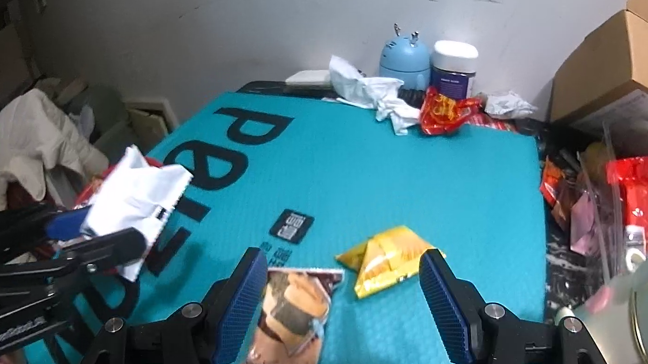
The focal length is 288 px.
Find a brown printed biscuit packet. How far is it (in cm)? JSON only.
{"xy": [289, 325], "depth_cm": 19.7}
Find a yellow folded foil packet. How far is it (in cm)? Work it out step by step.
Position in the image: (387, 265)
Opposite edges: (375, 234), (399, 282)
Span in the image = √((399 − 375)² + (282 − 234)²) = 54 px
Actual span ≈ 4.2 cm
Depth = focal length × actual span / span in the image = 288 × 4.2 / 54 = 22.4 cm
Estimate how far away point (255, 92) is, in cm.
54.3
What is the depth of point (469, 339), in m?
0.066
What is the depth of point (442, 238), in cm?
26.1
